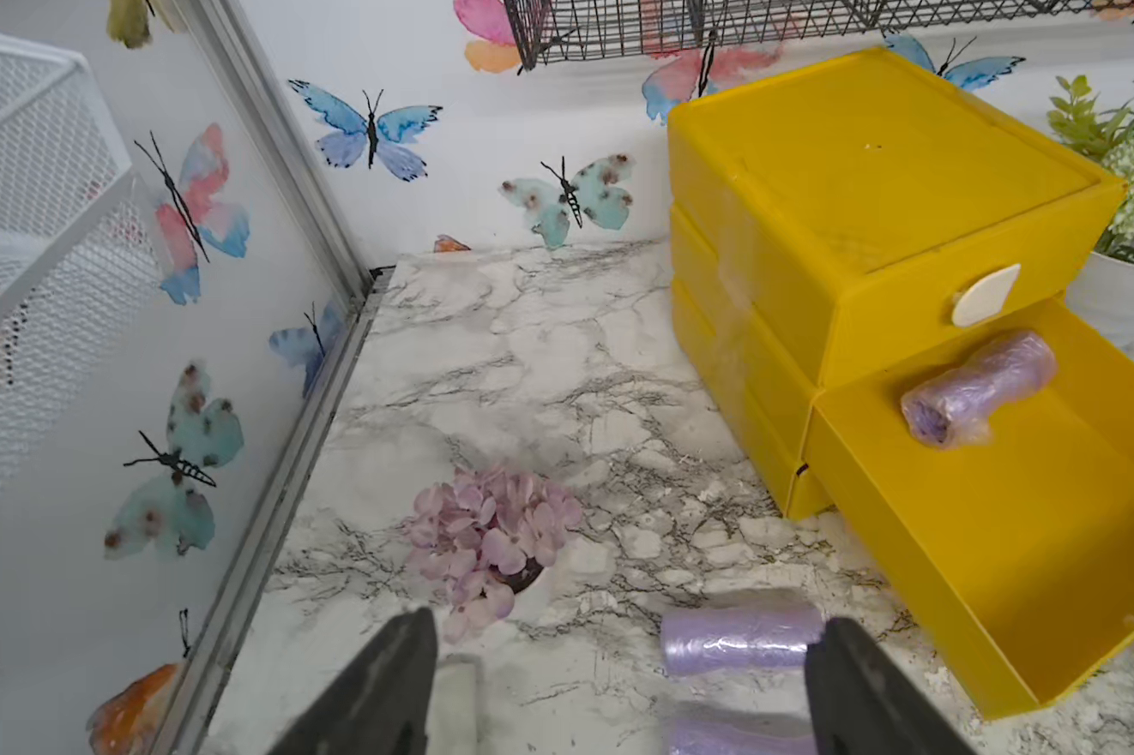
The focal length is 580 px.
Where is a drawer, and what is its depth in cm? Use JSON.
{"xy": [860, 188], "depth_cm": 32.2}
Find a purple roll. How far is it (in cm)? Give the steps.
Pixel: (1010, 368)
Opposite edges: (913, 435), (1052, 352)
Size in pixels = sqrt((1052 - 913)^2 + (435 - 352)^2) = 162 px
Physical size ≈ 10.3 cm
Distance from the camera = focal length * physical size / size in pixels = 580 * 10.3 / 162 = 36.9 cm
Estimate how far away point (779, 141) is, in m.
0.362
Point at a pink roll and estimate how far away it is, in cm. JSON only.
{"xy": [752, 635], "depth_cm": 35.7}
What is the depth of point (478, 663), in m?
0.387
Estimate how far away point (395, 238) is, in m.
0.666
